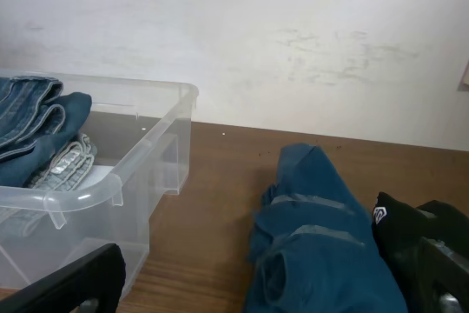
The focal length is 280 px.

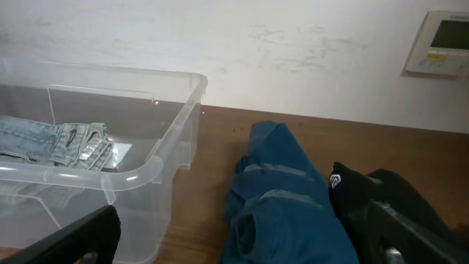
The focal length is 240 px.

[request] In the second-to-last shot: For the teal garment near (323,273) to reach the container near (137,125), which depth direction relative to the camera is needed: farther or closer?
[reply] Farther.
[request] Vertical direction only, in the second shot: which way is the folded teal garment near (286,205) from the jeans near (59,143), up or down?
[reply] Down.
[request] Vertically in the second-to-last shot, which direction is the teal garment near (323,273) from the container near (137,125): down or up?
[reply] Down.
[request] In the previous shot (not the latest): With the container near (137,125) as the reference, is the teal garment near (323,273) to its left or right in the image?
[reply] Right.
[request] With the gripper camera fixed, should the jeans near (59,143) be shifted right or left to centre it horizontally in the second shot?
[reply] Right.
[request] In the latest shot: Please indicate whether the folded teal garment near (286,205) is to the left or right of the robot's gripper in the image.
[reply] Right.
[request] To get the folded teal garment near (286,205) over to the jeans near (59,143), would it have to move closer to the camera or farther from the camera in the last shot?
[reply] Farther.
